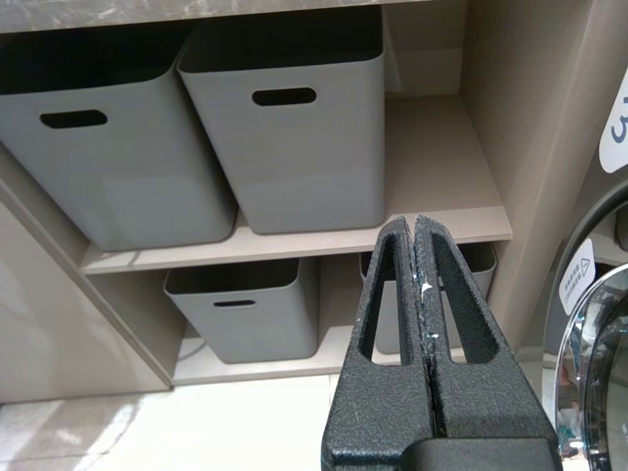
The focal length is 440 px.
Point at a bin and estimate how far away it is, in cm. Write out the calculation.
Location: (258, 90)
Edges: (206, 127), (383, 115)
Span in pixels = sqrt((383 - 206)^2 + (127 - 115)^2) = 177 px
Physical span: about 22.9 cm
Depth = focal length * physical span / span in pixels = 440 * 22.9 / 177 = 56.9 cm
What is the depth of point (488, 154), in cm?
82.0
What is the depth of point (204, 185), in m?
0.64
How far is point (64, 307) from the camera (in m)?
0.76
